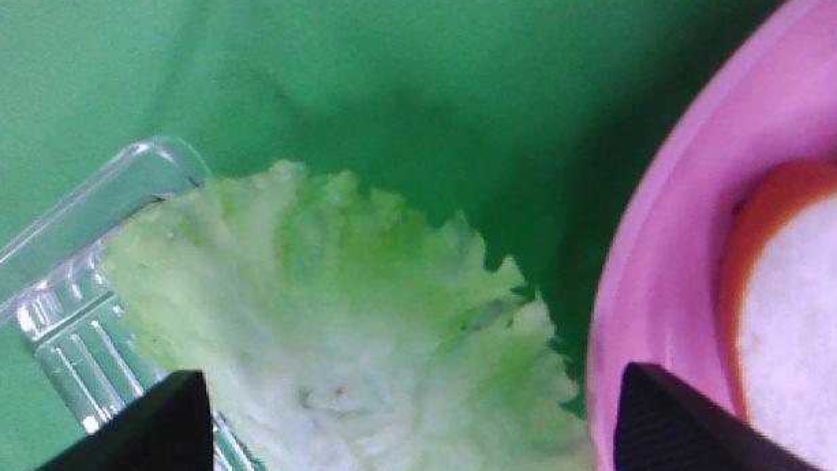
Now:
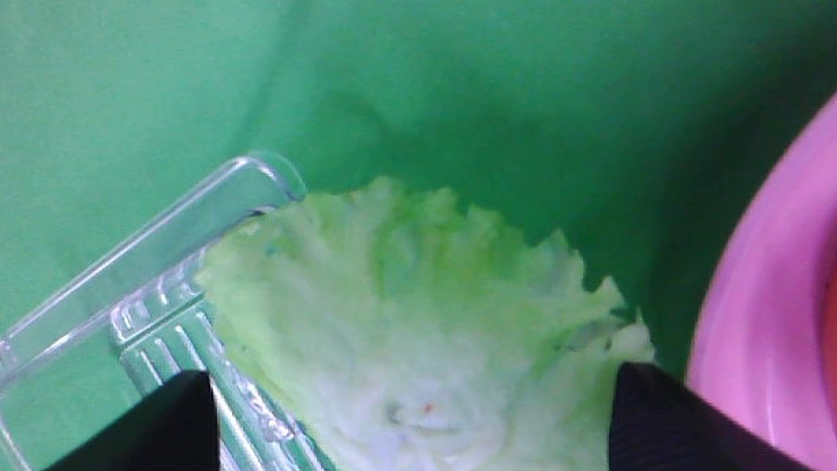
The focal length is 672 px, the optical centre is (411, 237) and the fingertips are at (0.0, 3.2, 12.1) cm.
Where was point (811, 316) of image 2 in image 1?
[707, 290]
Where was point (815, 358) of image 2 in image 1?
[712, 330]
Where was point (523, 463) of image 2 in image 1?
[433, 441]
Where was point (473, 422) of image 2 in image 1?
[384, 403]
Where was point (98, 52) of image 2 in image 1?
out of view
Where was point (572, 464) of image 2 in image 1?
[480, 440]
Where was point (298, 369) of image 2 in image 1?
[209, 358]
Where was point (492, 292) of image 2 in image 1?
[398, 275]
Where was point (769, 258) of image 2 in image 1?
[665, 233]
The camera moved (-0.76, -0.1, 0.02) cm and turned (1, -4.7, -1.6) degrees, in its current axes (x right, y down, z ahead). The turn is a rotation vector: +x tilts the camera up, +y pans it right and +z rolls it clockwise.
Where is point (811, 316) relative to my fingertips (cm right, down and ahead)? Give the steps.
Same point in image 1: (707, 290)
Lens distortion: small
Without the rotation = (707, 290) rotated by (-1, 4.7, 1.6) degrees = (774, 314)
Shift in x = 774 - 811 = -37 px
Pixels from centre = 774 - 411 = 363 px
Depth = (focal length × move right - pixels from centre × move ahead) / shift = (672 × (-0.76) - 363 × 0.02) / (-37) = (-510.72 - 7.26) / (-37) = -517.98 / (-37) = 14.0 cm
Right of the camera = (x - centre x) × depth / focal length = (811 - 411) × 14.0 / 672 = 8.3 cm
Down from the camera = (y - centre y) × depth / focal length = (316 - 237) × 14.0 / 672 = 1.6 cm
From the fingertips = (right, down, depth) - fingertips = (8.3, 1.6, 14.0) - (0.0, 3.2, 12.1) = (8.3, -1.6, 1.9) cm
Between the fingers? no
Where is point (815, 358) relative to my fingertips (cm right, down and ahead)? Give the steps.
Same point in image 1: (712, 330)
Lens distortion: small
Without the rotation = (712, 330) rotated by (-1, 4.7, 1.6) degrees = (779, 356)
Shift in x = 779 - 815 = -36 px
Pixels from centre = 779 - 411 = 368 px
Depth = (focal length × move right - pixels from centre × move ahead) / shift = (672 × (-0.76) - 368 × 0.02) / (-36) = (-510.72 - 7.36) / (-36) = -518.08 / (-36) = 14.4 cm
Right of the camera = (x - centre x) × depth / focal length = (815 - 411) × 14.4 / 672 = 8.7 cm
Down from the camera = (y - centre y) × depth / focal length = (358 - 237) × 14.4 / 672 = 2.6 cm
From the fingertips = (right, down, depth) - fingertips = (8.7, 2.6, 14.4) - (0.0, 3.2, 12.1) = (8.7, -0.6, 2.3) cm
Between the fingers? no
